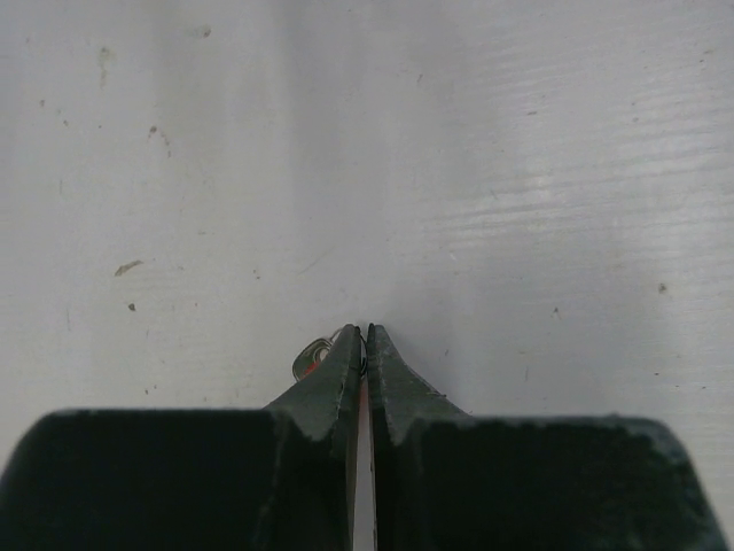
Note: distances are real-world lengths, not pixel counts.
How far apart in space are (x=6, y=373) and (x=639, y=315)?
0.264 meters

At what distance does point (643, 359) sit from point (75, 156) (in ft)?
0.751

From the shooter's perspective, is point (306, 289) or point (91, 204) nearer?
point (306, 289)

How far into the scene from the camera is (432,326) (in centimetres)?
14.8

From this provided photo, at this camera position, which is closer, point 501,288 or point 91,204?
point 501,288

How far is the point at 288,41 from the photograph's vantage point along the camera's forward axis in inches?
6.30

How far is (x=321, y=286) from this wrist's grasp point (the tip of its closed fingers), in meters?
0.025

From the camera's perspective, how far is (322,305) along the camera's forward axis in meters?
0.160

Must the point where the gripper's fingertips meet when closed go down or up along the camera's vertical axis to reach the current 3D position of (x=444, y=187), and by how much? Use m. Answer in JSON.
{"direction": "up", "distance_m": 0.048}

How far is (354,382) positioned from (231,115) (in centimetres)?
12.1

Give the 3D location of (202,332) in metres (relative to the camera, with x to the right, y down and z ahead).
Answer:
(-0.065, 0.020, 0.175)

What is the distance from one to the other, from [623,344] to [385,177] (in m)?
0.090

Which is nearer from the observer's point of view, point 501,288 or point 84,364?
point 501,288

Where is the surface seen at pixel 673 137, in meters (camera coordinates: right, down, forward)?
(0.087, -0.040, 0.126)

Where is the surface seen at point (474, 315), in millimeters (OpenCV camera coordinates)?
(34, 11, 144)

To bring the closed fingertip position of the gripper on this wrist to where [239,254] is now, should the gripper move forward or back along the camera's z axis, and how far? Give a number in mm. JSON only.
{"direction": "forward", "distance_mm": 20}

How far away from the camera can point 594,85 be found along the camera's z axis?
0.131 m

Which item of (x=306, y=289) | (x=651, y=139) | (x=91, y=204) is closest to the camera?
(x=651, y=139)

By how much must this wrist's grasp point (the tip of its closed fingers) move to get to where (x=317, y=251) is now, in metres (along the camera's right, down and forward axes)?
(-0.018, -0.028, 0.010)

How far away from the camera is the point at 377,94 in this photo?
0.151 metres

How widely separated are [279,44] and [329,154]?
0.149ft

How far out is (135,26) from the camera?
0.590 feet

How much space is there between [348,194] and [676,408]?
0.392ft

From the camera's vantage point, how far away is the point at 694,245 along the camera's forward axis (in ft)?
0.411

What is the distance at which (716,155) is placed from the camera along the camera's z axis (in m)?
0.123

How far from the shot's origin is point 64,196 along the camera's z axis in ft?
0.638

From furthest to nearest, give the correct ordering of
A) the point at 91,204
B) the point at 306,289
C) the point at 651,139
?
the point at 91,204, the point at 306,289, the point at 651,139
